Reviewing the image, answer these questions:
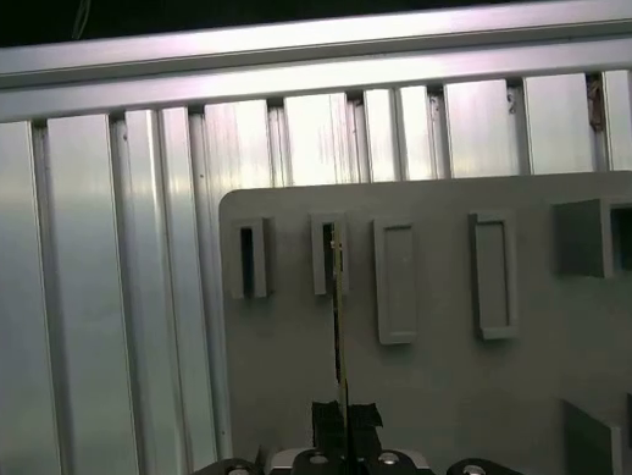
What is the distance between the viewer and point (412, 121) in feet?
0.784

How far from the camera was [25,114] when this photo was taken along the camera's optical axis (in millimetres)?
240

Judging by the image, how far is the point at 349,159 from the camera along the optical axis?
9.45 inches

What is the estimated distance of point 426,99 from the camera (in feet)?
0.786

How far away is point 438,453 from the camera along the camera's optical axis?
0.231 meters

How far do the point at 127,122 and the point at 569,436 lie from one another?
0.263 metres

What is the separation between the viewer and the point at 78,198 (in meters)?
0.242

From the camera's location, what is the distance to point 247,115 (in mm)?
240

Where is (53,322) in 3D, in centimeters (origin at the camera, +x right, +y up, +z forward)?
(-13.3, -4.3, 24.3)

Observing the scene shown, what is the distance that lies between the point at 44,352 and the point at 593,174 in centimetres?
28.6

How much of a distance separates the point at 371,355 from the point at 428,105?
12.6 cm

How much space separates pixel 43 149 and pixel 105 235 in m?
0.056

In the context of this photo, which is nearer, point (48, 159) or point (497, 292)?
point (497, 292)

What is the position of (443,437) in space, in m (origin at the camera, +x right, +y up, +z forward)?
(0.061, -0.096, 0.231)

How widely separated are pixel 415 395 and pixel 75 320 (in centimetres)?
17.3

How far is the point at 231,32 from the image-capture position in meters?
0.240

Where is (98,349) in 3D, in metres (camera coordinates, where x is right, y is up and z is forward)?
(-0.110, -0.057, 0.242)

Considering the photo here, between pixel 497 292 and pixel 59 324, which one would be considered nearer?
pixel 497 292

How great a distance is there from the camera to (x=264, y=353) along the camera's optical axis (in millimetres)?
232

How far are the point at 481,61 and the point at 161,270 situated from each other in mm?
190

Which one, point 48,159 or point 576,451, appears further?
point 48,159
